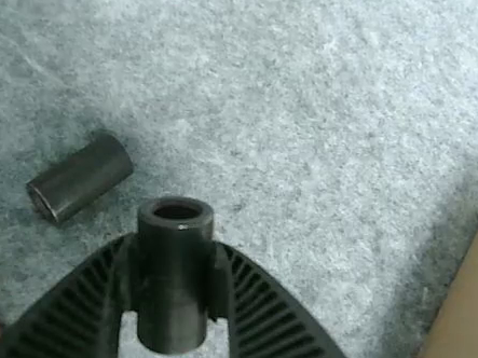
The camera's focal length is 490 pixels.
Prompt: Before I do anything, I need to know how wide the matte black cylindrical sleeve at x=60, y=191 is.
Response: 1.6 cm

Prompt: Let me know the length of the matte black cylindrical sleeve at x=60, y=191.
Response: 3.6 cm

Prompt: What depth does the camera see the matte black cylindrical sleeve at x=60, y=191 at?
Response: 16.0 cm

